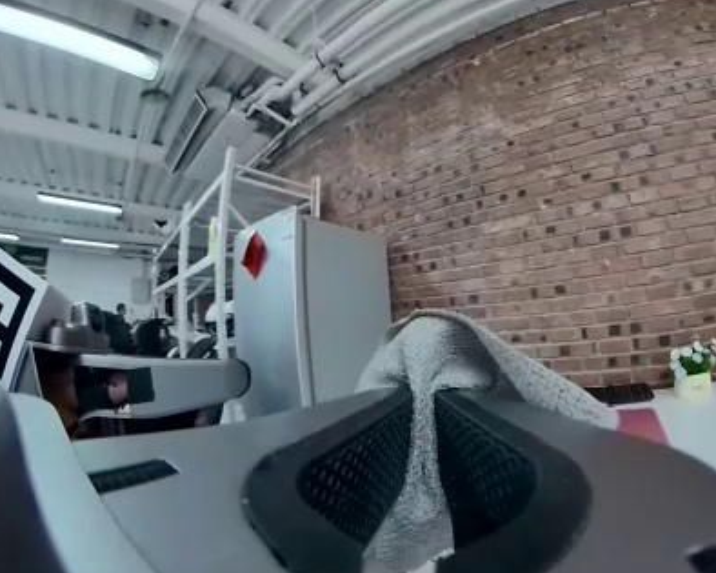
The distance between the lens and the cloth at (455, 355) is 10 centimetres.
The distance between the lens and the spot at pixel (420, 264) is 129 centimetres.
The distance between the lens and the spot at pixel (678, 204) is 51 centimetres.
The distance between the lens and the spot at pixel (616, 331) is 70 centimetres.
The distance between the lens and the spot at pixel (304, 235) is 98 centimetres.
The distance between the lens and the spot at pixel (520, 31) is 85 centimetres.
